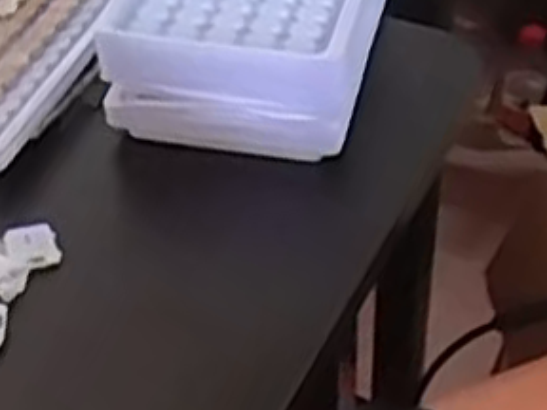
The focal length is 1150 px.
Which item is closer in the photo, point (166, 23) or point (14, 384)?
point (14, 384)

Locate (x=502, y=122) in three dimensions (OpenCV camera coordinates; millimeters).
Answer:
(320, -116, 1622)

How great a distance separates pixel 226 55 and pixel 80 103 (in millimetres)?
90

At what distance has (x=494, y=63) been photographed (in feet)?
5.134

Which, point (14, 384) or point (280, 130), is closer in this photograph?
point (14, 384)

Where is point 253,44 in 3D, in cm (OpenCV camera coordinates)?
(-0.8, -6.1, 43.5)

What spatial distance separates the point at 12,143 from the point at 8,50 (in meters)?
0.053

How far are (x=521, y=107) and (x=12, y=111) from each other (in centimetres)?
122.0

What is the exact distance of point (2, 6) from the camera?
1.700 ft

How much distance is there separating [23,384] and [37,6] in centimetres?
20.3

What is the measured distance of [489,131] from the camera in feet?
5.321

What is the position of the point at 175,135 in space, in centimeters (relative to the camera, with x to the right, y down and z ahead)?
(-4.0, -2.8, 46.8)

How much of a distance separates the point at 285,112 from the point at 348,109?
0.079ft

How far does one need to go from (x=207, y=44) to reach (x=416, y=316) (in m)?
0.383

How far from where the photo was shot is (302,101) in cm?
43.9

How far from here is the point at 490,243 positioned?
1.482m

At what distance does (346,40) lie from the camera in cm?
44.2

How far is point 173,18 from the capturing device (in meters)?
0.451

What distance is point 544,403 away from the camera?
313mm

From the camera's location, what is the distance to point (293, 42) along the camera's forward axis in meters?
0.437
